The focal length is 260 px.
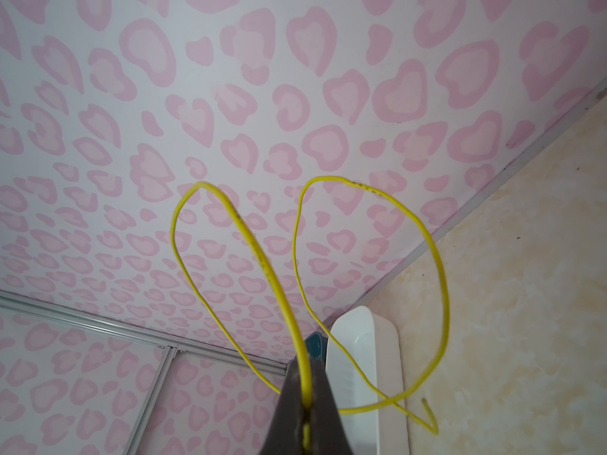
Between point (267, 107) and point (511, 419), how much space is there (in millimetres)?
455

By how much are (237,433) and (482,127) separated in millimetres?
968

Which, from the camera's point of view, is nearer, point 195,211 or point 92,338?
point 195,211

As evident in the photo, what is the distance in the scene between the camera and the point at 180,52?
33.2cm

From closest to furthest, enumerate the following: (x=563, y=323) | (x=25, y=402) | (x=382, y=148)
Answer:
1. (x=563, y=323)
2. (x=382, y=148)
3. (x=25, y=402)

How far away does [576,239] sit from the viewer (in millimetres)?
268

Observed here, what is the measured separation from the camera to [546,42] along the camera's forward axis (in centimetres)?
29.1

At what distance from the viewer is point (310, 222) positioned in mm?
497

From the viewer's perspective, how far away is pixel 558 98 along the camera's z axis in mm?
326

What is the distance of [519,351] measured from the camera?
280 millimetres

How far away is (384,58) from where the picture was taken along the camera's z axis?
0.314 m

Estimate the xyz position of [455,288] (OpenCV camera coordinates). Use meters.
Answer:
(0.228, 0.085, 0.381)

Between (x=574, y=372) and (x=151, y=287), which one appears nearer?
(x=574, y=372)

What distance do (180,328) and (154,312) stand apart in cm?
9.5

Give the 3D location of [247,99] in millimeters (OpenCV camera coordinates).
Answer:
(-79, -169, 361)

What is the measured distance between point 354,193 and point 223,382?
0.775m

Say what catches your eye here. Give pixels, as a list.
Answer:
- spare length (434,256)

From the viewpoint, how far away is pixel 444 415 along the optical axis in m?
0.334
